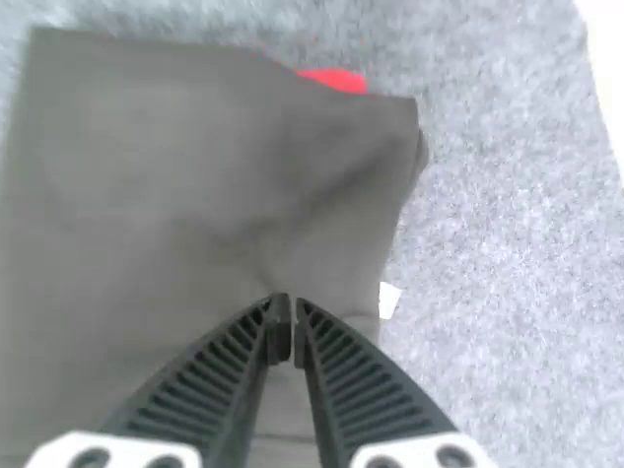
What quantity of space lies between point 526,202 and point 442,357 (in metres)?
0.10

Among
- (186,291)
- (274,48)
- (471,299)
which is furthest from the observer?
(471,299)

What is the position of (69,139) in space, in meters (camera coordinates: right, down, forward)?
(-0.090, -0.035, 0.168)

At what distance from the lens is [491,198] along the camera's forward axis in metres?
0.24

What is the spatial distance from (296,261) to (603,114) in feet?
0.67

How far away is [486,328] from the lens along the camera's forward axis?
0.25m

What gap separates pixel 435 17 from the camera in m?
0.23

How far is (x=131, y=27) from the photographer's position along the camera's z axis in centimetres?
19.8

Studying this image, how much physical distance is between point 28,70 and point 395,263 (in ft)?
0.59

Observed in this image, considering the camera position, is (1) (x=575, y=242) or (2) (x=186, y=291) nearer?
(2) (x=186, y=291)

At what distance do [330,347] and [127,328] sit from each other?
9.4cm

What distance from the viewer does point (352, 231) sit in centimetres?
19.1

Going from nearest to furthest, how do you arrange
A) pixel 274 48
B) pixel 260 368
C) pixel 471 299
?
pixel 260 368 → pixel 274 48 → pixel 471 299

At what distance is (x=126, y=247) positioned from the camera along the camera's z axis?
170 millimetres

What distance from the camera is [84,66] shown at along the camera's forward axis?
16.9cm

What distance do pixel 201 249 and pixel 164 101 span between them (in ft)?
0.19

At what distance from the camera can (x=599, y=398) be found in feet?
0.87

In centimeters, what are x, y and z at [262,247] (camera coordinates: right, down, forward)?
(-2.0, 0.6, 18.2)

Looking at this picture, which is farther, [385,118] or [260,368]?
[385,118]

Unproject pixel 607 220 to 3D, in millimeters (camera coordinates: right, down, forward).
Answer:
(175, -8, 259)

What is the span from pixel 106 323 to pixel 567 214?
242 millimetres

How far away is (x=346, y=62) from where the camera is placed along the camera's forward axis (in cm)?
22.0

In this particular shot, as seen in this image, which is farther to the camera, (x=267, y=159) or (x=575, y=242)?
(x=575, y=242)
